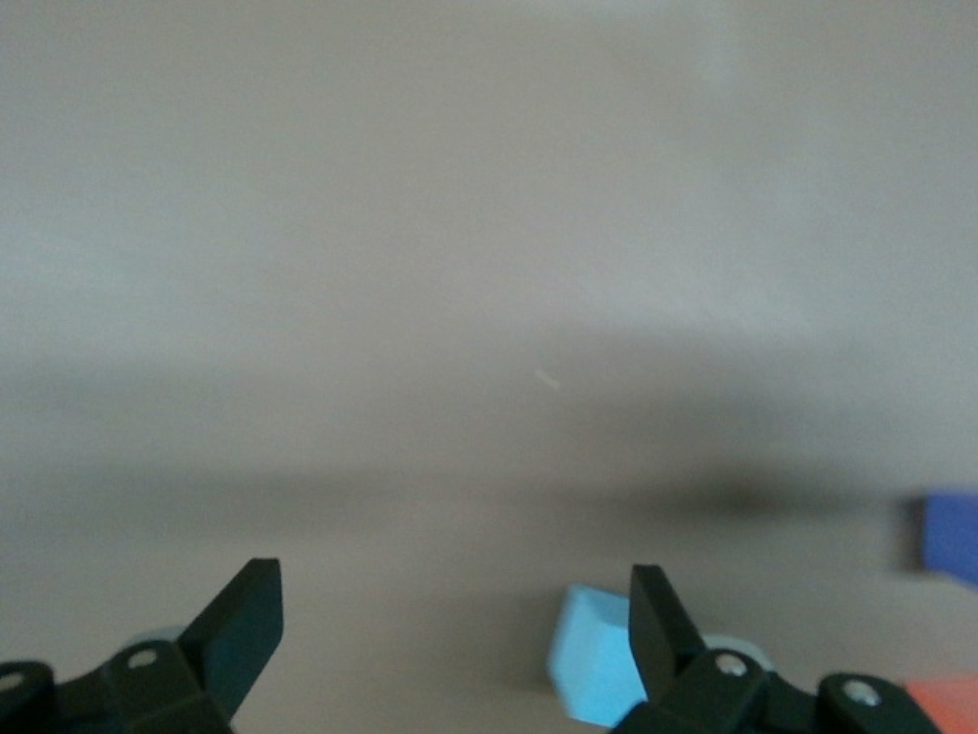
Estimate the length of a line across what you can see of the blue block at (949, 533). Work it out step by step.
Physical span ≈ 5.5 cm
Edge pixels: (949, 491), (949, 574)
Span in the image = 574 − 491 = 83 px
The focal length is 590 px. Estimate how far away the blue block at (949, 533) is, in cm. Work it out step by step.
Distance = focal length × physical span / span in the image = 590 × 5.5 / 83 = 39.1 cm
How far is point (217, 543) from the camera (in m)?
0.36
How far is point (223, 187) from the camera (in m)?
0.35
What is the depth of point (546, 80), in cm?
37.6
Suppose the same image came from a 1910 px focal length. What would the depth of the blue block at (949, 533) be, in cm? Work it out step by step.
Distance = focal length × physical span / span in the image = 1910 × 5.5 / 83 = 126.6 cm
